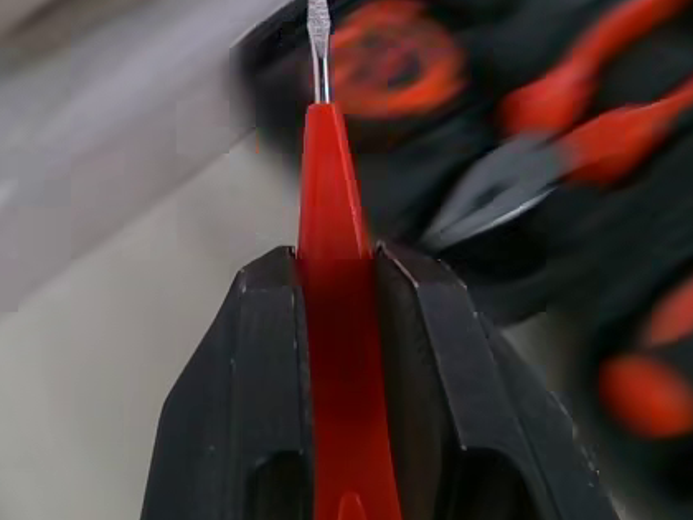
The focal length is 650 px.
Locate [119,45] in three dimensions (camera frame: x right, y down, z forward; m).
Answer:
(-0.104, -0.099, 0.287)

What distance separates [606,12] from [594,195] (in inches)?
3.31

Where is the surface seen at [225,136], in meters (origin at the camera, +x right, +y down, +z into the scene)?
(-0.048, -0.050, 0.255)

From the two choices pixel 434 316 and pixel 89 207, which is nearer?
pixel 434 316

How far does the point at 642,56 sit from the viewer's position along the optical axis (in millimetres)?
245

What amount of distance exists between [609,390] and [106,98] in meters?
0.221

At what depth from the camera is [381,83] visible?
0.233 m

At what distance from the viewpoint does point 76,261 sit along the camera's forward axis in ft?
0.765

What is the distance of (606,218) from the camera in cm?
20.9

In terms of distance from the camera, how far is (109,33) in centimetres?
29.1

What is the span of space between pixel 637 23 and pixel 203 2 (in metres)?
0.184

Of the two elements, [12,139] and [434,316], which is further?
[12,139]

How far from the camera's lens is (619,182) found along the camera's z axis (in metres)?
0.214

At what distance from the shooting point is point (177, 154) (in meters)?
0.252

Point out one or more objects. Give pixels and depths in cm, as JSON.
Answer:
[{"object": "small all-orange screwdriver", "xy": [324, 167], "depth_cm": 10.1}]

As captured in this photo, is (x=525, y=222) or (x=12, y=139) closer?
(x=525, y=222)

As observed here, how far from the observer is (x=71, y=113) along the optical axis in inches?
10.54

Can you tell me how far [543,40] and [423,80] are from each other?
0.166ft
